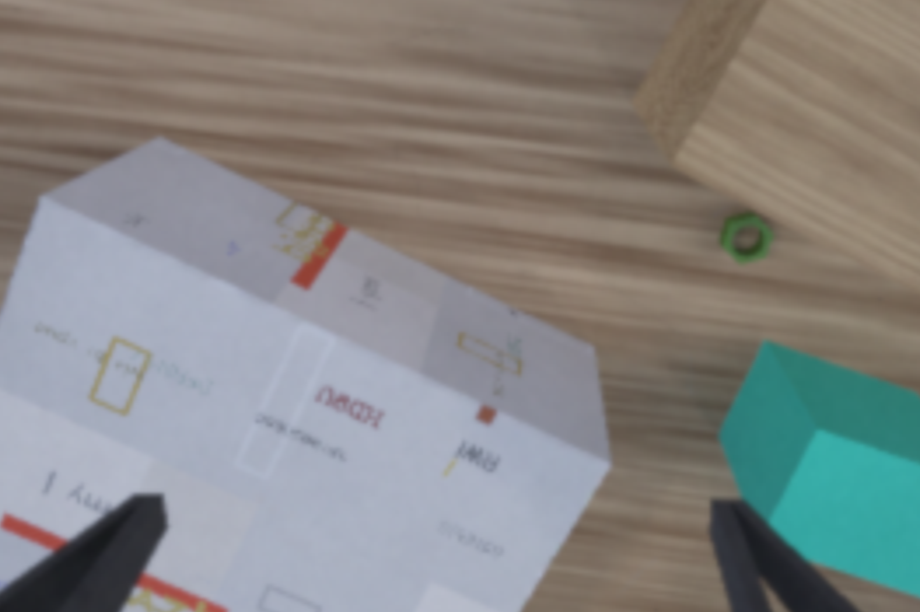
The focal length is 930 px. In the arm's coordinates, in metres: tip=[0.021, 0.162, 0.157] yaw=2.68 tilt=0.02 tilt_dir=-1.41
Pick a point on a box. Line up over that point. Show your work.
Box: pixel (288, 477)
Going straight down, the gripper lands at: (486, 229)
Offset right in the picture ≈ -0.034 m
Offset up in the picture ≈ -0.031 m
Picture right, in the arm's axes = (cos(yaw), sin(yaw)) = (cos(2.68), sin(2.68)) = (-0.895, 0.445)
Picture up, in the arm's axes = (-sin(yaw), cos(yaw)) = (-0.445, -0.895)
Move = offset right * picture right + offset up * picture up = -0.034 * (-0.895, 0.445) + (-0.031) * (-0.445, -0.895) = (0.044, 0.013) m
New position = tip + move = (0.021, 0.162) + (0.044, 0.013) = (0.065, 0.175) m
Distance to move = sqrt(0.044^2 + 0.013^2) = 0.046 m
Lined up already (within 0.02 m)? 0.046 >= 0.02, so no
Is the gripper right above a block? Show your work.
Block: pixel (855, 470)
Going straight down, the gripper lands at: (486, 229)
Offset right in the picture ≈ 0.070 m
Offset up in the picture ≈ -0.035 m
Picture right, in the arm's axes = (cos(yaw), sin(yaw)) = (cos(2.68), sin(2.68)) = (-0.895, 0.445)
Picture up, in the arm's axes = (-sin(yaw), cos(yaw)) = (-0.445, -0.895)
Move = offset right * picture right + offset up * picture up = 0.070 * (-0.895, 0.445) + (-0.035) * (-0.445, -0.895) = (-0.047, 0.062) m
New position = tip + move = (0.021, 0.162) + (-0.047, 0.062) = (-0.026, 0.224) m
Distance to move = sqrt((-0.047)^2 + 0.062^2) = 0.078 m
Lined up (within 0.02 m)? 0.078 >= 0.02, so no
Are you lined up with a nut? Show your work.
Nut: pixel (746, 253)
Going straight down, the gripper lands at: (486, 229)
Offset right in the picture ≈ 0.056 m
Offset up in the picture ≈ -0.005 m
Picture right, in the arm's axes = (cos(yaw), sin(yaw)) = (cos(2.68), sin(2.68)) = (-0.895, 0.445)
Picture up, in the arm's axes = (-sin(yaw), cos(yaw)) = (-0.445, -0.895)
Move = offset right * picture right + offset up * picture up = 0.056 * (-0.895, 0.445) + (-0.005) * (-0.445, -0.895) = (-0.048, 0.029) m
New position = tip + move = (0.021, 0.162) + (-0.048, 0.029) = (-0.027, 0.191) m
Distance to move = sqrt((-0.048)^2 + 0.029^2) = 0.056 m
Lined up (within 0.02 m)? 0.056 >= 0.02, so no
